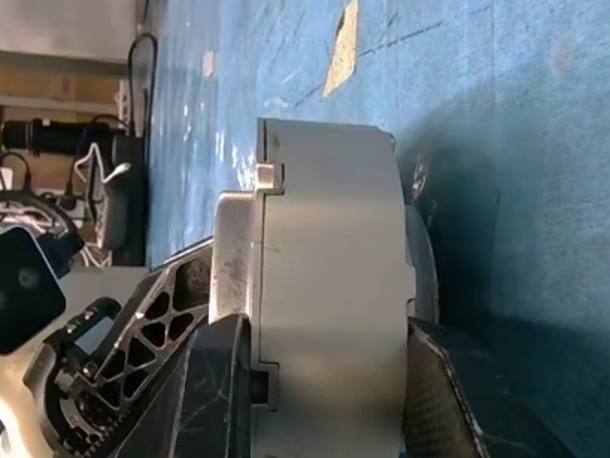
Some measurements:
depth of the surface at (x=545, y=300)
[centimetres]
10.0 cm or so.
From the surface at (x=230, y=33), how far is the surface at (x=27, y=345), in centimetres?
Close to 21.7 cm.
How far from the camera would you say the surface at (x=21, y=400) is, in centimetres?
Estimated at 19.2 cm.
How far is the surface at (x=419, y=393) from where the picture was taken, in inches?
Roughly 3.3 in.
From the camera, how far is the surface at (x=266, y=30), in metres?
Estimated at 0.268 m.
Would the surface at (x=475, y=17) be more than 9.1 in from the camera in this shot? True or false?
false
